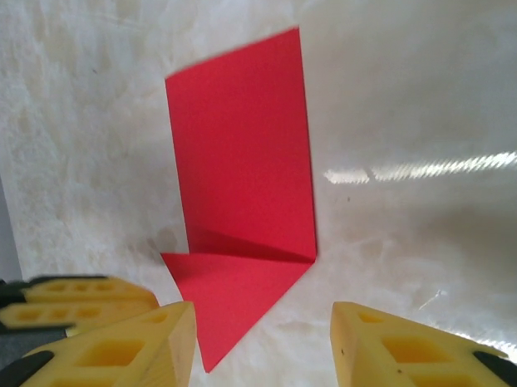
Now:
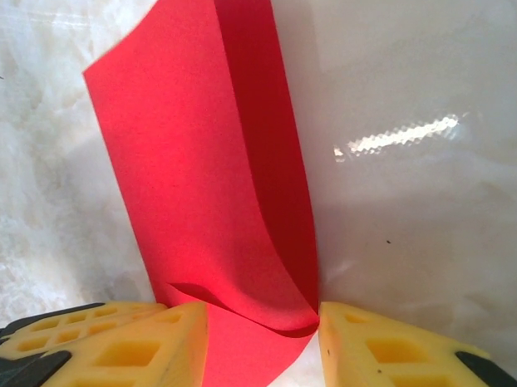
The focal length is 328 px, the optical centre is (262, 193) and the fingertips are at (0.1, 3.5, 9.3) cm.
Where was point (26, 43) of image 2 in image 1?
[121, 49]
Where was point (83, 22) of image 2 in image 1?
[168, 40]
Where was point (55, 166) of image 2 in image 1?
[126, 142]
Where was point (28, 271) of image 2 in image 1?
[84, 227]
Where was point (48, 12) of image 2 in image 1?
[144, 30]
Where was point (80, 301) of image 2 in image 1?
[124, 251]
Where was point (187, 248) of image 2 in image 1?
[221, 207]
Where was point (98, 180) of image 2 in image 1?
[160, 154]
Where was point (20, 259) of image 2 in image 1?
[79, 216]
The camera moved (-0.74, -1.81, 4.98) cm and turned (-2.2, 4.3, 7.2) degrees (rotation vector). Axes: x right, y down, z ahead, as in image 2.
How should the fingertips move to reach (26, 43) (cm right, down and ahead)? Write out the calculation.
In image 1: (121, 49)
Lens distortion: small
Without the rotation = (121, 49) rotated by (2.2, -4.3, -7.2) degrees = (69, 49)
Disparity in x = 69 - 26 = 43 px
Pixels from centre = 69 - 262 = -193 px
Depth = (focal length * move right - pixels from centre * move ahead) / disparity = (328 * (-0.74) - (-193) * 4.98) / 43 = (-242.72 - (-961.14)) / 43 = 718.42 / 43 = 16.7 cm
Right of the camera: about -12.2 cm
Down from the camera: about -7.8 cm
From the fingertips = (right, down, depth) - fingertips = (-12.2, -7.8, 16.7) - (0.1, 3.5, 9.3) = (-12.3, -11.3, 7.4) cm
Between the fingers? no
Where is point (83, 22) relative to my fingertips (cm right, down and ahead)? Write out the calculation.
In image 1: (168, 40)
Lens distortion: small
Without the rotation = (168, 40) rotated by (2.2, -4.3, -7.2) degrees = (118, 35)
Disparity in x = 118 - 83 = 35 px
Pixels from centre = 118 - 262 = -144 px
Depth = (focal length * move right - pixels from centre * move ahead) / disparity = (328 * (-0.74) - (-144) * 4.98) / 35 = (-242.72 - (-717.12)) / 35 = 474.4 / 35 = 13.6 cm
Right of the camera: about -7.6 cm
Down from the camera: about -7.3 cm
From the fingertips = (right, down, depth) - fingertips = (-7.6, -7.3, 13.6) - (0.1, 3.5, 9.3) = (-7.7, -10.8, 4.3) cm
Between the fingers? no
